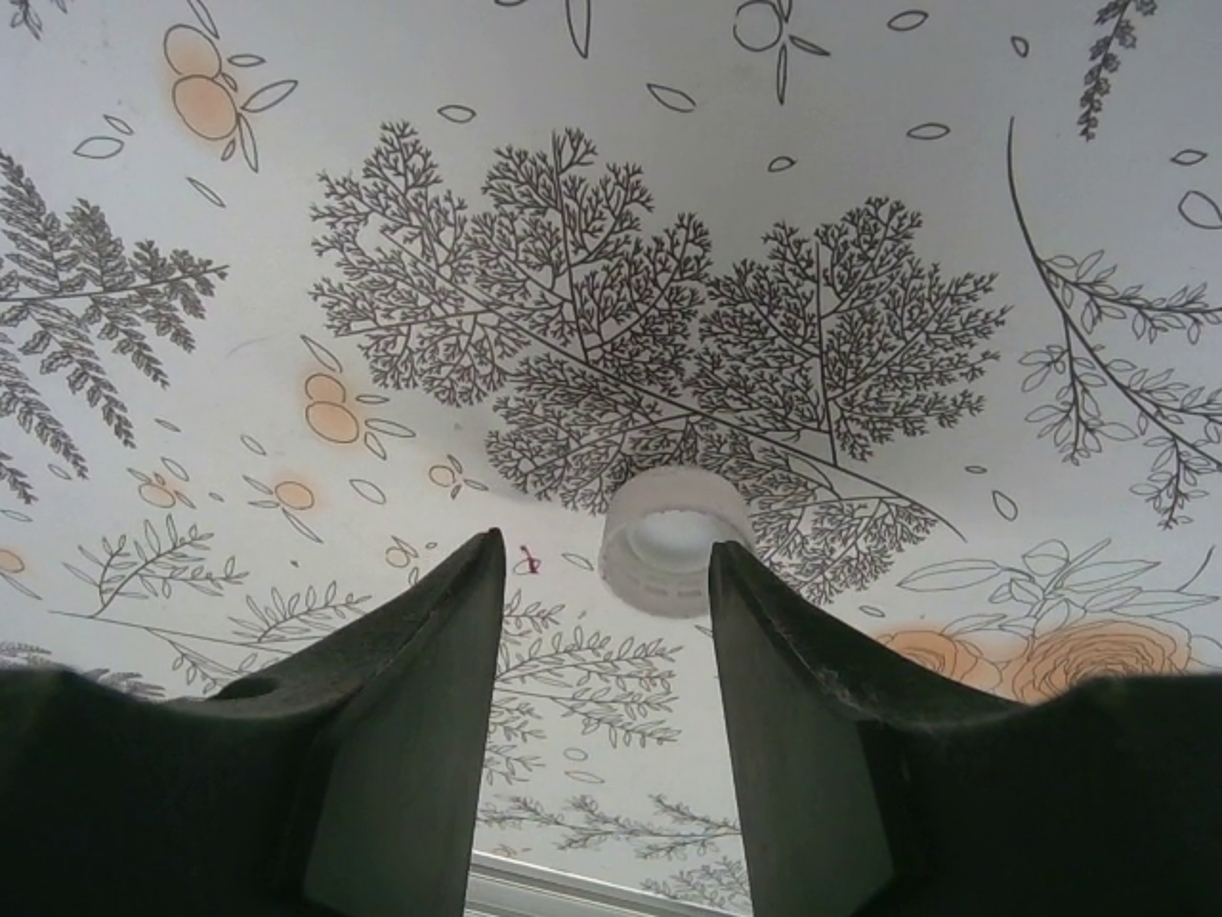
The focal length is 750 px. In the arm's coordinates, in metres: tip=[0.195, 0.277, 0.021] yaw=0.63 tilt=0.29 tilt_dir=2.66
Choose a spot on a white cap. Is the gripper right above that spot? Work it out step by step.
White cap: pixel (669, 516)
Spot straight below the gripper: (608, 541)
Gap right in the image ≈ 0.012 m
Gap up in the image ≈ 0.006 m
Image right, in the arm's axes = (cos(yaw), sin(yaw)) = (cos(0.63), sin(0.63)) = (0.808, 0.589)
Image up, in the arm's axes = (-sin(yaw), cos(yaw)) = (-0.589, 0.808)
Move = gap right · image right + gap up · image up = 0.012 · (0.808, 0.589) + 0.006 · (-0.589, 0.808) = (0.006, 0.012) m
Target = tip + move = (0.195, 0.277) + (0.006, 0.012) = (0.201, 0.289) m
Length of the move = √(0.006² + 0.012²) = 0.013 m
Lined up (within 0.02 m)? 0.013 < 0.02, so yes
